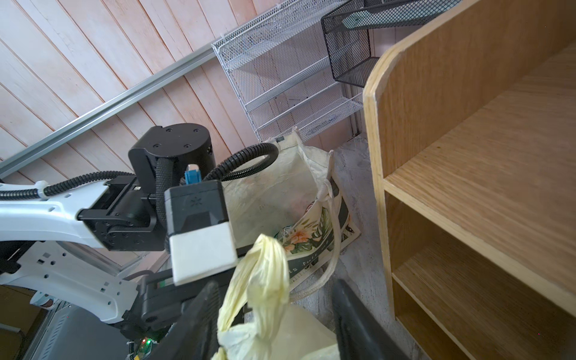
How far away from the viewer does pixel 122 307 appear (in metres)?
0.39

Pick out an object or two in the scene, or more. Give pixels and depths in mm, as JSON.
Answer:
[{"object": "cream cloth tote", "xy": [280, 187], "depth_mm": 497}]

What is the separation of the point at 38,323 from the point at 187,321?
1.12 metres

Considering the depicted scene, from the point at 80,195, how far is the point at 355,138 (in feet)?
2.40

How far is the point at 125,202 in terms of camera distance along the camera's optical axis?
223mm

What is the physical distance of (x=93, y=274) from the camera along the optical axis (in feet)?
1.20

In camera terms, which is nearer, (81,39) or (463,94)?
(463,94)

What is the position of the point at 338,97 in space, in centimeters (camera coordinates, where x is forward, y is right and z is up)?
(59.5, 19.0, 22.1)

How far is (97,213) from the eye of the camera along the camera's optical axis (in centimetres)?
21.2

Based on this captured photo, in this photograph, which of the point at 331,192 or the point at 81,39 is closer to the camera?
the point at 331,192

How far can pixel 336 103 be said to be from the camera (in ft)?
1.98

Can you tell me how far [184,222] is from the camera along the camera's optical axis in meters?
0.10

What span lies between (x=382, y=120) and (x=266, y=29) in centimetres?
43.0

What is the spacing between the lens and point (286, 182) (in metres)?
0.49

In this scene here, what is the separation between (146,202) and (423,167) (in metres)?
0.25

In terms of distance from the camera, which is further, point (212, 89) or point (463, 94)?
point (212, 89)

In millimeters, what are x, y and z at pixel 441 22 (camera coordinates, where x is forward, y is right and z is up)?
(115, 96, 83)

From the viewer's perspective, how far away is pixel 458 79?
0.14m
